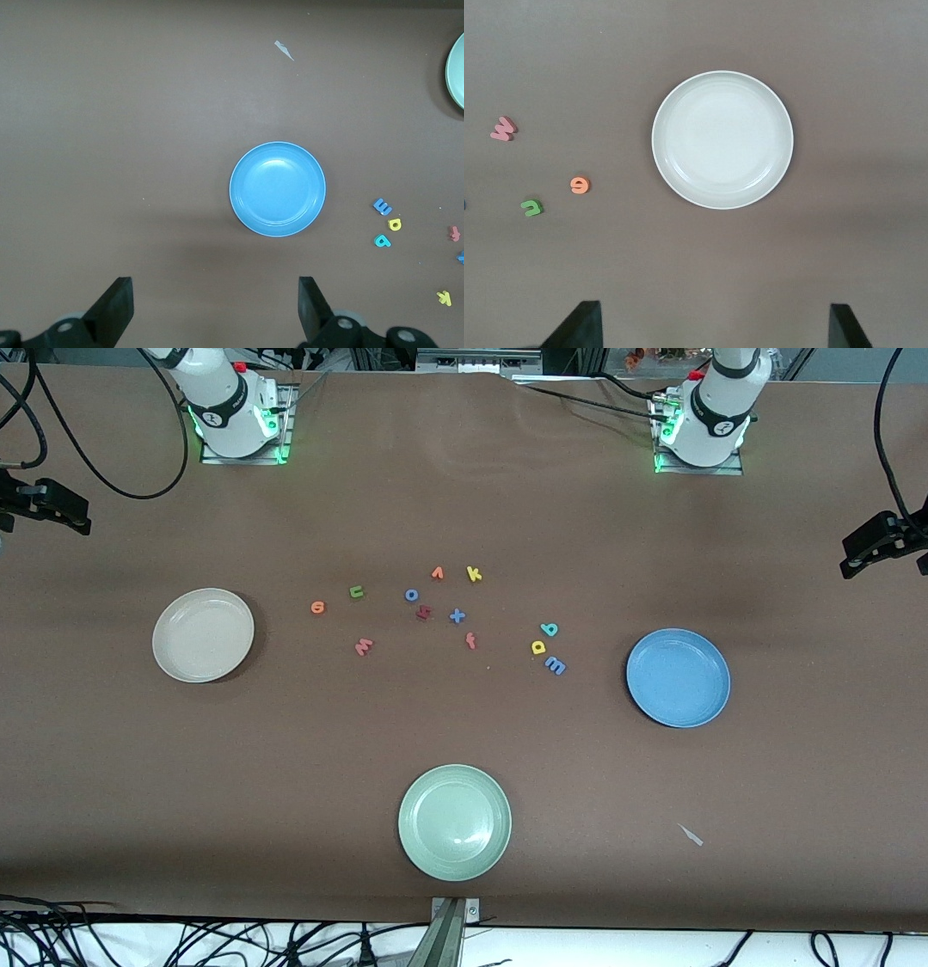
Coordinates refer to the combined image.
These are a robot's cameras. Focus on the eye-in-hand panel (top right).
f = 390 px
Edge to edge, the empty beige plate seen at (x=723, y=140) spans 201 millimetres.
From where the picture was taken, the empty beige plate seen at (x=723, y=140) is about 563 millimetres away.
